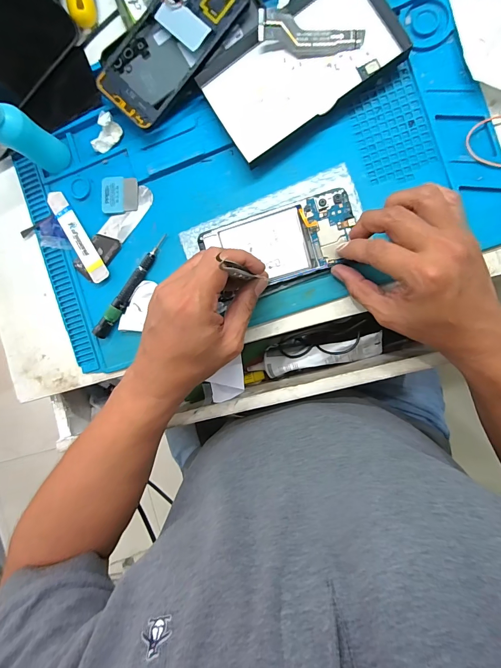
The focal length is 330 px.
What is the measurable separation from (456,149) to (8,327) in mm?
516

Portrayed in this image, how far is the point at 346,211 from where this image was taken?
319mm

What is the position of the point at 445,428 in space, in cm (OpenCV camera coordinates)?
(29.9, 14.5, 50.5)

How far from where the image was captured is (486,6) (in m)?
0.306

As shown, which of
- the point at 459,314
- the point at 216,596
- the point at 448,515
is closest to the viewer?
the point at 216,596

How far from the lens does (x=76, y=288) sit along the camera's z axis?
1.229 ft

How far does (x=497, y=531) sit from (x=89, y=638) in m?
0.283

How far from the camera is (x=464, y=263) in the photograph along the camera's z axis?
0.240 meters

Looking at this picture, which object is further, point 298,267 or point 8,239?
point 8,239

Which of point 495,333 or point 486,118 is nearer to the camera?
point 495,333

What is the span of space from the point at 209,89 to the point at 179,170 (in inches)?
3.23

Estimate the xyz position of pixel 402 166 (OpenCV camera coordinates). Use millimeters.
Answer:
(150, -165, 324)

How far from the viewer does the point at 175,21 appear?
12.57 inches

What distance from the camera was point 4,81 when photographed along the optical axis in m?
0.386

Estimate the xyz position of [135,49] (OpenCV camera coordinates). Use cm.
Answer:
(-11.8, -29.2, 33.7)

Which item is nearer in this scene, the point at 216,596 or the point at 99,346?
the point at 216,596

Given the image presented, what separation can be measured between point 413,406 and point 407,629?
35.5cm

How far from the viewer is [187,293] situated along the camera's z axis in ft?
0.815

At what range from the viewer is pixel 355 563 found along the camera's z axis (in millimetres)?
213

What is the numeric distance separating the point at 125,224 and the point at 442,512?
39.0 cm

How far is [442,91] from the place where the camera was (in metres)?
0.313

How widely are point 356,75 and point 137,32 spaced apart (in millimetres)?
224

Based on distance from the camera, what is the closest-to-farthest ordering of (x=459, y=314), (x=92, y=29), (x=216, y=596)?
(x=216, y=596)
(x=459, y=314)
(x=92, y=29)
